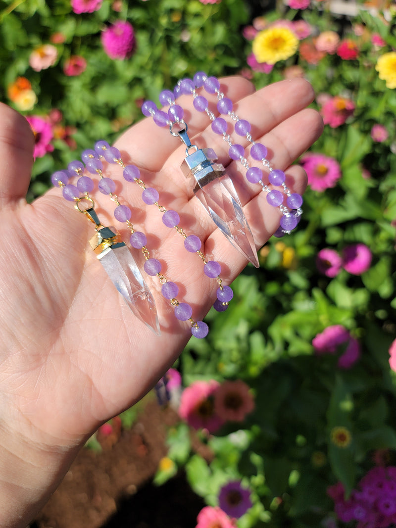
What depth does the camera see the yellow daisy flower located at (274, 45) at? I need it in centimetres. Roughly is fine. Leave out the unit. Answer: 74
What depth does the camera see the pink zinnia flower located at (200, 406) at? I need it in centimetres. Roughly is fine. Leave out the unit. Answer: 68
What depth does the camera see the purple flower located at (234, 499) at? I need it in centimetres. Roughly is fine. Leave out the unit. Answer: 68
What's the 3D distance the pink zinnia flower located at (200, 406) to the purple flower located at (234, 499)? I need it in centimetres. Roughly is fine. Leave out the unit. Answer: 12
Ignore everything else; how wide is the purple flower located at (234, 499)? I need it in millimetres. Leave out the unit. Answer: 44
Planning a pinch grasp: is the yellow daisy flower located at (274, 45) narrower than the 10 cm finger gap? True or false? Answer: True
